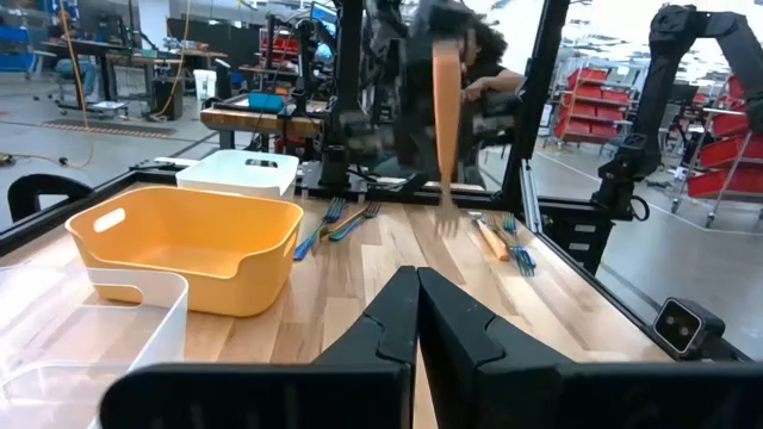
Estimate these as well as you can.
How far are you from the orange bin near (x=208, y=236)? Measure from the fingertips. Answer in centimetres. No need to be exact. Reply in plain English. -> About 44 centimeters.
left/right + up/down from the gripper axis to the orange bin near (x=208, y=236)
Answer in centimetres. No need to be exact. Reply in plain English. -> Move the gripper 23 centimeters left and 13 centimeters down.
